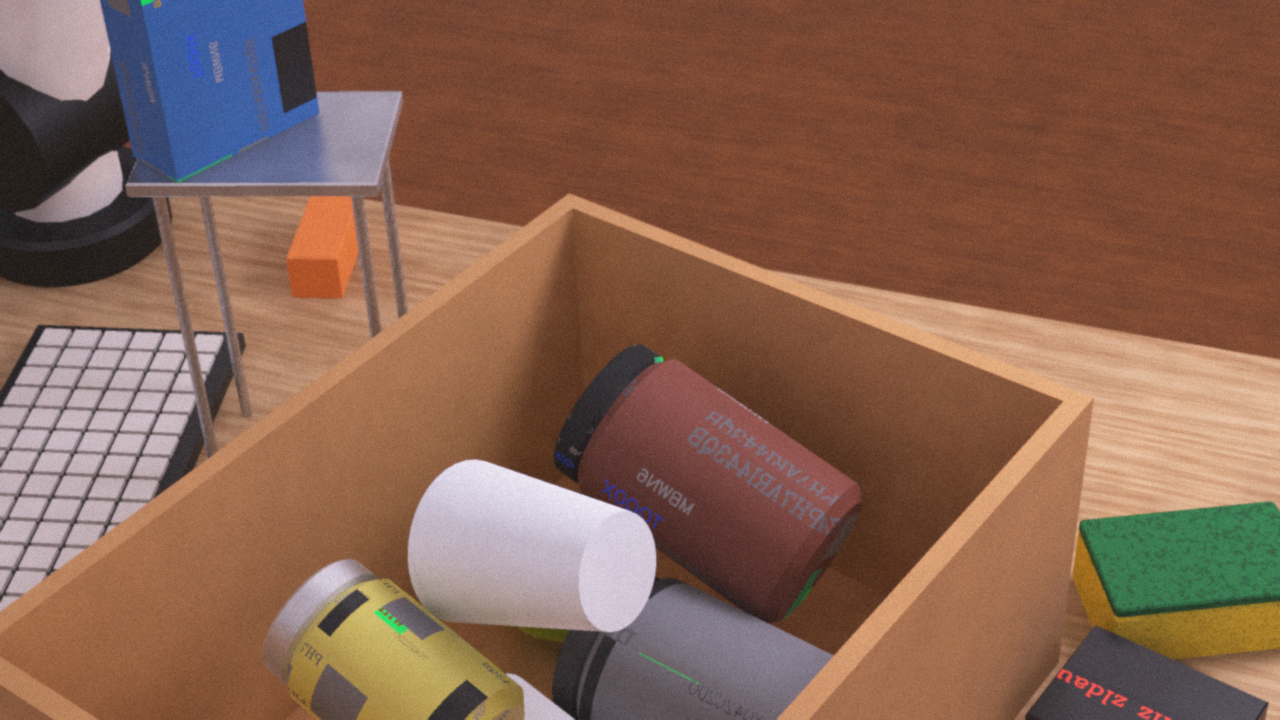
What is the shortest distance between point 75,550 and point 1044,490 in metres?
0.513

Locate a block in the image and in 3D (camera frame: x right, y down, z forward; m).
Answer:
[323,249], at (-0.198, -0.069, 1.271)

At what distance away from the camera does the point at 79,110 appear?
1.253m

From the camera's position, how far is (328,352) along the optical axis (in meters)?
1.239

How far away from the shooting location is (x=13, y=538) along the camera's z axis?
1.090m

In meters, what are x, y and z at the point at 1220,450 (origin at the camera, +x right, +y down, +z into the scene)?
(0.325, 0.051, 1.141)

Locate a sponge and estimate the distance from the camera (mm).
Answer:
[1184, 578], 1004 mm

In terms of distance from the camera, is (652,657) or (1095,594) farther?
(1095,594)

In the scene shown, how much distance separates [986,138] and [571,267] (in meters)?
1.766

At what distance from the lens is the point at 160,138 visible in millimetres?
990

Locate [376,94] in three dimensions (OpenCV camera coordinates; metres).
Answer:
(-0.138, -0.139, 1.063)

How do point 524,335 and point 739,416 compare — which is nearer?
point 739,416

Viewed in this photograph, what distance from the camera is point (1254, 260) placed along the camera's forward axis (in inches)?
98.37

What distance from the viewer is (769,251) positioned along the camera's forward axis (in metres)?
2.547

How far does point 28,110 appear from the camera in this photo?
4.022 ft

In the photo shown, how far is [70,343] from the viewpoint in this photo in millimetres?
1227

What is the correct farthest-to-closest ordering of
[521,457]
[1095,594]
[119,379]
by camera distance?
1. [119,379]
2. [521,457]
3. [1095,594]

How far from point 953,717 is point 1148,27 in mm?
2240

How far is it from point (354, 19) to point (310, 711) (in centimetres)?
232.3
